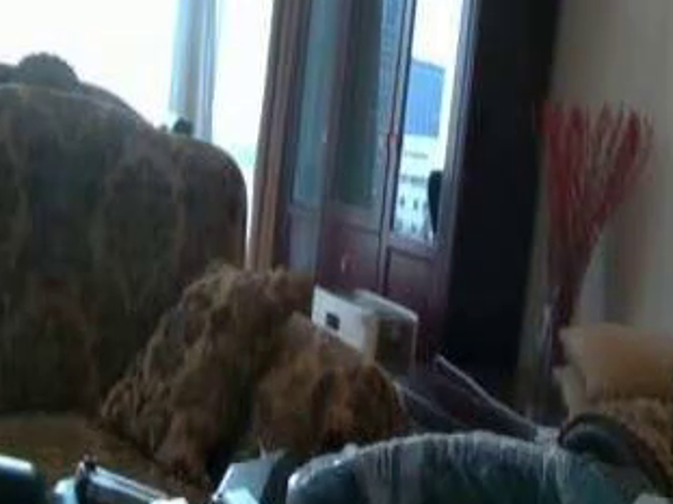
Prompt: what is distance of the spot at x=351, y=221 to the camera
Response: 3.35 m

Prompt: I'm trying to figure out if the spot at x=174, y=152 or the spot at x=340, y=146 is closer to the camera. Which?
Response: the spot at x=174, y=152

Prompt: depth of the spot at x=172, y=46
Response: 3.97 m

